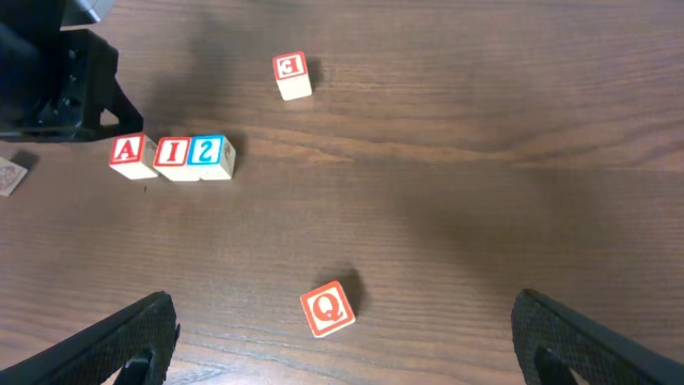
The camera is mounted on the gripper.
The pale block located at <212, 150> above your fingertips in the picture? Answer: Yes
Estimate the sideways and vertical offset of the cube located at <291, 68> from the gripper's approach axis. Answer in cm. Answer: 4.6 centimeters left, then 4.0 centimeters up
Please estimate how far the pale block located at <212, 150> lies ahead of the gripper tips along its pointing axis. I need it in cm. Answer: 21.3 centimeters
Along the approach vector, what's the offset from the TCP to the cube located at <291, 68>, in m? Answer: 0.271 meters
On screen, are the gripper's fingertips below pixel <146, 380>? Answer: No
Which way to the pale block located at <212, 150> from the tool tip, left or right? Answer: Left
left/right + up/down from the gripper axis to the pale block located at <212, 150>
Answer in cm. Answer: 11.0 centimeters left, then 2.1 centimeters down
